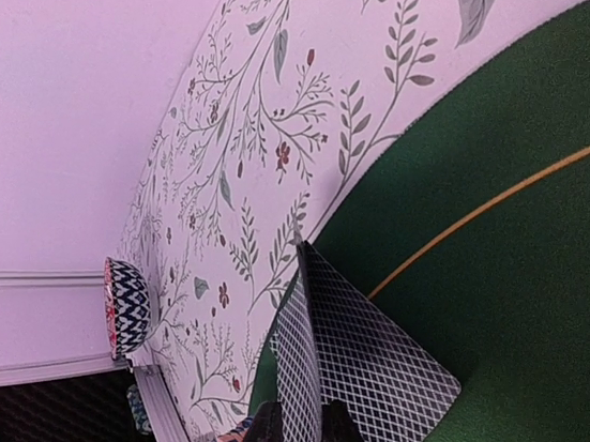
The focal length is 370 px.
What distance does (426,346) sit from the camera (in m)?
0.106

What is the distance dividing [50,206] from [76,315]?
362 mm

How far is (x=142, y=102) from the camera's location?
36.3cm

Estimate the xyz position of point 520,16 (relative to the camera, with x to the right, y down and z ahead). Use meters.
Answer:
(0.064, -0.059, 0.079)

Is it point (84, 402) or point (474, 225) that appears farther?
point (84, 402)

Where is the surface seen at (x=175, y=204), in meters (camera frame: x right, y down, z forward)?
(-0.115, -0.016, 0.337)

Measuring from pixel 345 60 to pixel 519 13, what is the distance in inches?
3.04

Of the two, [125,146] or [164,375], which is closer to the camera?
[164,375]

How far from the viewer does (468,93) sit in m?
0.096

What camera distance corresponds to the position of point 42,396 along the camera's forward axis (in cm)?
33.3

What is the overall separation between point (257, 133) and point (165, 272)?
8.72 inches

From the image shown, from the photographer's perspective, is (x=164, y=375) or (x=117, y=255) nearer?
(x=164, y=375)

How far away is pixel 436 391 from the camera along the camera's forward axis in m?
0.097

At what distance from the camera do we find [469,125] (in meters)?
0.096

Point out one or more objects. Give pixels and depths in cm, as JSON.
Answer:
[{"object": "green mat", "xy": [551, 295], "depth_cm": 7.4}, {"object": "playing cards", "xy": [380, 370], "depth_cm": 11.0}]

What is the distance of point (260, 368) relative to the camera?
7.37 inches

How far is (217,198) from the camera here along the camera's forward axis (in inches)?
9.76

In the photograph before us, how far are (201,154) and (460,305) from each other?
232 millimetres
